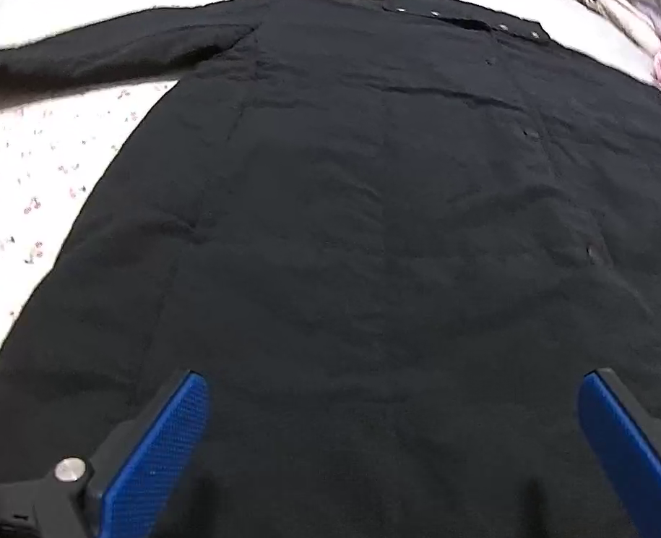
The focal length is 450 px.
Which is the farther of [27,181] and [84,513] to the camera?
[27,181]

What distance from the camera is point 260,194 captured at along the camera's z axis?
24.2 centimetres

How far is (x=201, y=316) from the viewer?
188 mm

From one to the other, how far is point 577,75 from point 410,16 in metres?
0.20

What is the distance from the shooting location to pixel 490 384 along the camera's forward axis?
0.17m

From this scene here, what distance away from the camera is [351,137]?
0.29 meters

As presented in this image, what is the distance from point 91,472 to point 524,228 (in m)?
0.24

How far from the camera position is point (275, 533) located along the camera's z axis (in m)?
0.13

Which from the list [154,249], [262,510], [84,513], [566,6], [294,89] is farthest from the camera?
[566,6]

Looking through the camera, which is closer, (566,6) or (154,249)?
(154,249)

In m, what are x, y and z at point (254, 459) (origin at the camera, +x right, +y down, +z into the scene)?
(-0.029, 0.068, 0.149)

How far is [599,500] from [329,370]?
124mm

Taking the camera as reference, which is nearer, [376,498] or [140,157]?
[376,498]

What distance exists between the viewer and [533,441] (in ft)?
0.51

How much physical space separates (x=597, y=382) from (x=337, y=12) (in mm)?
416

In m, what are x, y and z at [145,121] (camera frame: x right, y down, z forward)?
(-0.132, -0.101, 0.281)

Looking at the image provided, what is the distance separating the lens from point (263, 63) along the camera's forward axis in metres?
0.34

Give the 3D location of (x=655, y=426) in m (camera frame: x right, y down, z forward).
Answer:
(0.067, 0.035, 0.071)

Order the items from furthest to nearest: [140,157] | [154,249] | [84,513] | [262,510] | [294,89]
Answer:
[294,89] > [140,157] > [154,249] > [262,510] > [84,513]

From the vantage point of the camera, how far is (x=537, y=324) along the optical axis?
0.19 m

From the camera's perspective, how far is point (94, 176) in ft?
0.89

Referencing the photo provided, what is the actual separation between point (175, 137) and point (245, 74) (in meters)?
0.10

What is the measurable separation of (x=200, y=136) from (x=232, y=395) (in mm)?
178
